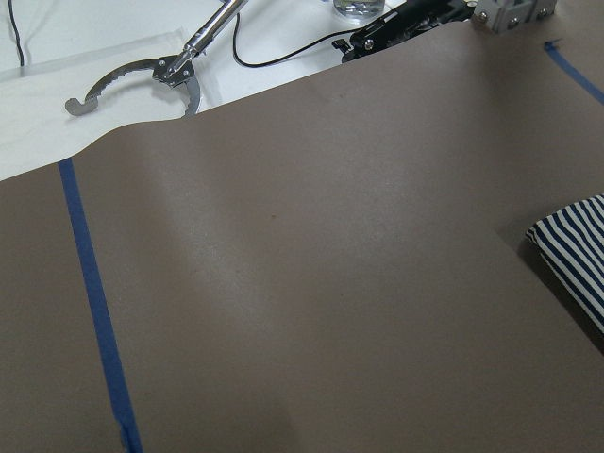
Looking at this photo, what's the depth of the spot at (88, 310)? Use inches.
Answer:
Its depth is about 10.5in.
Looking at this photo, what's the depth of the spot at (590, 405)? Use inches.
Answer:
Its depth is about 9.0in.
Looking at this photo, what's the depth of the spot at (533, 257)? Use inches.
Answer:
Its depth is about 10.8in.
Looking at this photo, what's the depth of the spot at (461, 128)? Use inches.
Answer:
Its depth is about 13.1in.
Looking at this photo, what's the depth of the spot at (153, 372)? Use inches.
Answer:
Its depth is about 9.6in.
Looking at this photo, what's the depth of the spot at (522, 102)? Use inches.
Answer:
Its depth is about 13.5in.
